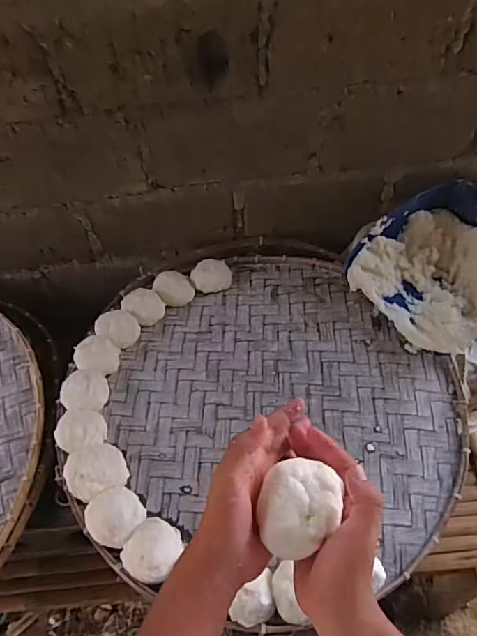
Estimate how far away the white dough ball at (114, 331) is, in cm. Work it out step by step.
Edge pixels: (99, 315), (138, 339)
Physical span ≈ 9.2 cm
Apparent span = √((138 − 99)² + (339 − 315)²) = 46 px
Focal length ≈ 480 px
Depth = focal length × physical span / apparent span = 480 × 9.2 / 46 = 96.0 cm
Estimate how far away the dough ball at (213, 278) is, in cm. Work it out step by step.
Edge pixels: (189, 276), (232, 276)
Physical span ≈ 9.5 cm
Apparent span = 232 − 189 = 43 px
Depth = focal length × physical span / apparent span = 480 × 9.5 / 43 = 106.0 cm
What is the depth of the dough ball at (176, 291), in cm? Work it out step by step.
Edge pixels: (152, 289), (195, 289)
Physical span ≈ 9.3 cm
Apparent span = 195 − 152 = 43 px
Depth = focal length × physical span / apparent span = 480 × 9.3 / 43 = 103.8 cm
